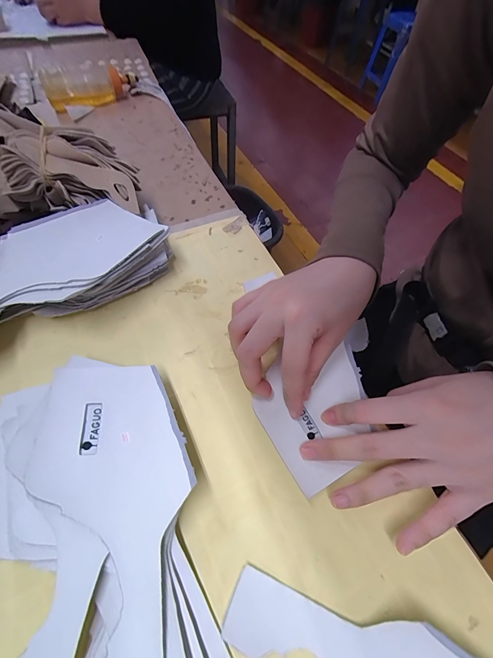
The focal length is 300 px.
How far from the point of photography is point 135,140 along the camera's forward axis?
45.1 centimetres

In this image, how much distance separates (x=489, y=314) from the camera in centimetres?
28.2

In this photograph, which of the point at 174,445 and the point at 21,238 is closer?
the point at 174,445

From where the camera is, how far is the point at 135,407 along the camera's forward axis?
0.220m

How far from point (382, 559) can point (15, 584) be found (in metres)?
0.231

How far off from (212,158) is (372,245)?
4.949ft

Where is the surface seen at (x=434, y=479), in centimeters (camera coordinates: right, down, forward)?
(12.0, 9.5, 19.3)

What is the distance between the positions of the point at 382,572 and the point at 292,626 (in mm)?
66

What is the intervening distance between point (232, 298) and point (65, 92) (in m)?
0.496

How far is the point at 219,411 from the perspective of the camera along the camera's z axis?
24.7 cm

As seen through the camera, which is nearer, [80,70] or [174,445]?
[174,445]

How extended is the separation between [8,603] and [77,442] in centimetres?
9.4

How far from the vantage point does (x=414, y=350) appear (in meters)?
0.366

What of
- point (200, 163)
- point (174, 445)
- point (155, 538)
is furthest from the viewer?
point (200, 163)

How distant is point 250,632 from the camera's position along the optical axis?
17.3 cm

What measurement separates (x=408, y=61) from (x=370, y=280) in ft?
0.644

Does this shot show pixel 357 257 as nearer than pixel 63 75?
Yes

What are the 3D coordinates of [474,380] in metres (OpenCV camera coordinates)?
(0.150, 0.034, 0.200)

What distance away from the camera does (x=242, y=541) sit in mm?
201

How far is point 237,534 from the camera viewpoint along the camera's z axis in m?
0.202

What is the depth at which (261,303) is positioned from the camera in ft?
0.799

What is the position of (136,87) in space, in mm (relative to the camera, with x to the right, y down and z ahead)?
(-183, -401, 504)

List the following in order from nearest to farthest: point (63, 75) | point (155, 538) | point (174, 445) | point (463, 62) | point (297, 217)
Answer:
point (155, 538)
point (174, 445)
point (463, 62)
point (63, 75)
point (297, 217)
